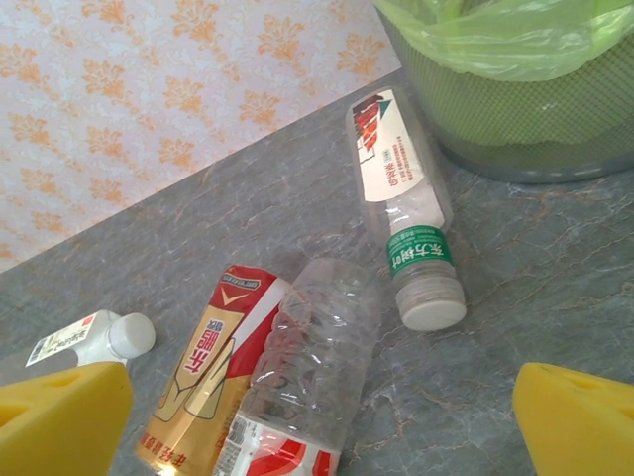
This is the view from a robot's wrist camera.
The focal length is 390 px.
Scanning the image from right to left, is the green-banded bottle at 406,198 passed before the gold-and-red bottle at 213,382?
Yes

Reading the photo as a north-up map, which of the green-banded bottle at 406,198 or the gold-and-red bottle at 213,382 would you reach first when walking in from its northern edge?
The green-banded bottle

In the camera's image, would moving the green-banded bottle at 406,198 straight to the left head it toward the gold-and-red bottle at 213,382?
Yes

